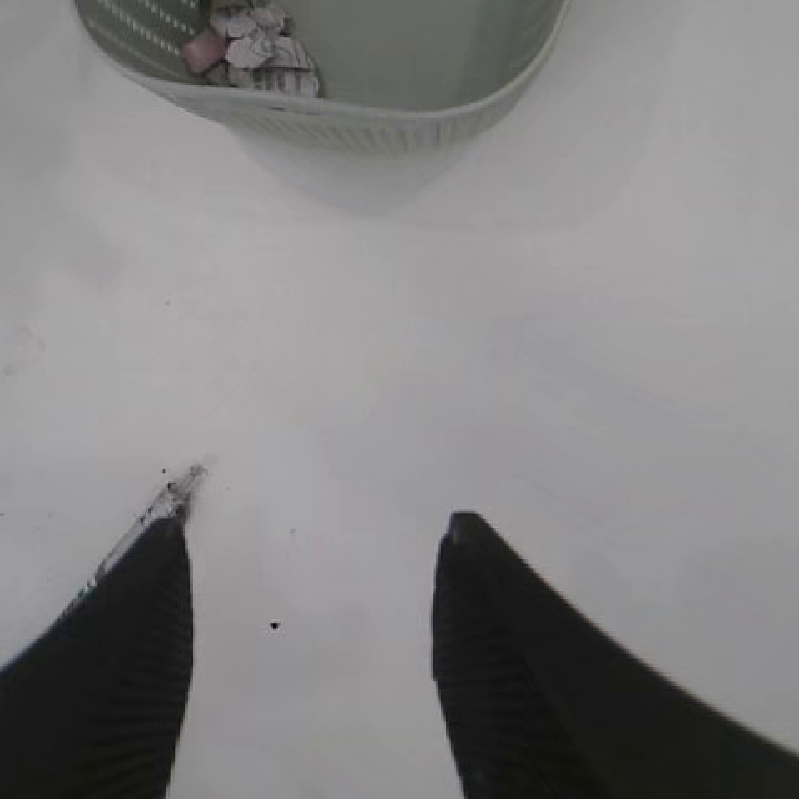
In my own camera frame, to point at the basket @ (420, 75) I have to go up.
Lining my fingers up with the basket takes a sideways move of 4.9 centimeters to the right.
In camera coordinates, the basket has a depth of 32.1 centimeters.
